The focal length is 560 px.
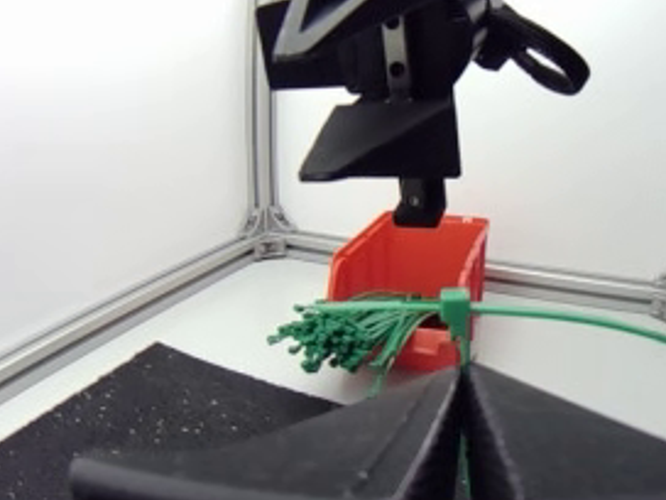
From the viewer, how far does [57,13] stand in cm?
57.2

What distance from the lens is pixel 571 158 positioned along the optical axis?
2.332 ft

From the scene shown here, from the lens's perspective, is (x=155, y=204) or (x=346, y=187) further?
(x=346, y=187)

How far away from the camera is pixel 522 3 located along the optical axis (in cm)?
67.8

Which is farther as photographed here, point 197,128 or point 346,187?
point 346,187

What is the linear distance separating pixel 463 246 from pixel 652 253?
0.28 metres

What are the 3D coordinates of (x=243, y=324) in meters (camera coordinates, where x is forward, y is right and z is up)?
(0.723, -0.120, -0.097)

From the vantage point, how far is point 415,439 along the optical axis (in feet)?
0.20

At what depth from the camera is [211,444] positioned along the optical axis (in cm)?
46.8

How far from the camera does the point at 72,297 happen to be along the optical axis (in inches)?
26.64

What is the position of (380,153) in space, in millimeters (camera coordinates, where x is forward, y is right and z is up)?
(211, 18, 37)

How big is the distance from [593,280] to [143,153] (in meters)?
0.67

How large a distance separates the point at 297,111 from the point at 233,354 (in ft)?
1.45

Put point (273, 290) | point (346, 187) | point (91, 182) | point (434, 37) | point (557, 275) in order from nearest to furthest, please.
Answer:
point (434, 37)
point (91, 182)
point (557, 275)
point (273, 290)
point (346, 187)

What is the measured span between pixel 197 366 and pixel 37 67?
0.39 meters

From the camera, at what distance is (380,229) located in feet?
2.32

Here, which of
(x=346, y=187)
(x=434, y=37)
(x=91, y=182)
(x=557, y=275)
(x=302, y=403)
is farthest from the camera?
(x=346, y=187)

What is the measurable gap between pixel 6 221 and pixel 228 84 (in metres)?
0.44

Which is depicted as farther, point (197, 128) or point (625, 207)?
point (197, 128)

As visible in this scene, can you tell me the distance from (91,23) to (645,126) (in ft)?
2.44

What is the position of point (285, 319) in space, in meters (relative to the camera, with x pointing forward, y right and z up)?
(0.733, -0.065, -0.092)

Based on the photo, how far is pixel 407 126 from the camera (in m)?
0.21

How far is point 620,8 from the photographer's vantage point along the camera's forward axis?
614 mm
